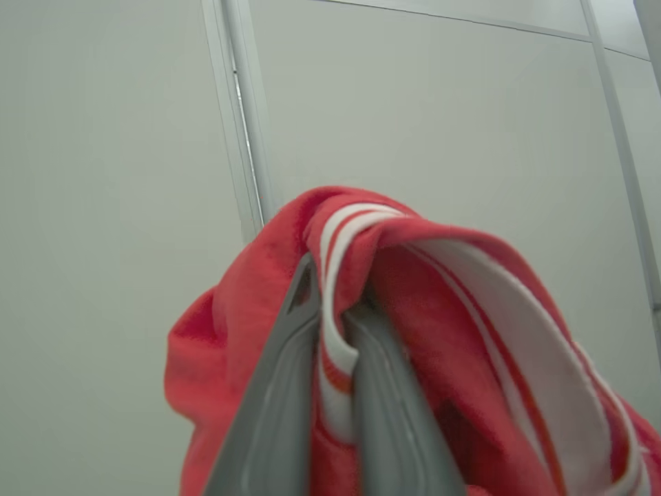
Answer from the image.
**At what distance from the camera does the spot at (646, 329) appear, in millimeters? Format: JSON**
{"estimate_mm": 817}

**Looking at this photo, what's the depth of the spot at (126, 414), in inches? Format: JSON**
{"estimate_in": 15.5}

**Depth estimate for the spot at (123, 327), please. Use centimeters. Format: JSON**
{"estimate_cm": 40.2}

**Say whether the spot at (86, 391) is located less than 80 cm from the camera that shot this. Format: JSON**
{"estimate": true}

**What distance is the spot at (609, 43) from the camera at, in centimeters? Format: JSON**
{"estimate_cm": 84.3}

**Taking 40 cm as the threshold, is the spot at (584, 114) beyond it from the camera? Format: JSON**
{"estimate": true}

